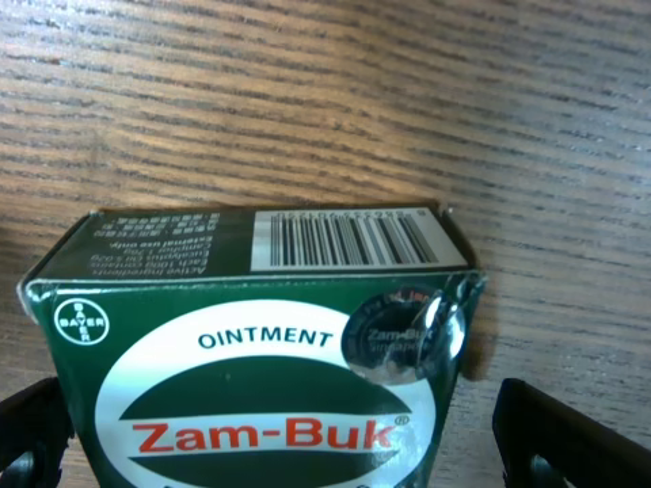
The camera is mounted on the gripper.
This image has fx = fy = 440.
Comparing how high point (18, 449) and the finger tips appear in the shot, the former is lower.
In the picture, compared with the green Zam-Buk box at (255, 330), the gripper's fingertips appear lower.
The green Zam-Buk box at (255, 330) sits 39 mm from the gripper's fingertips.
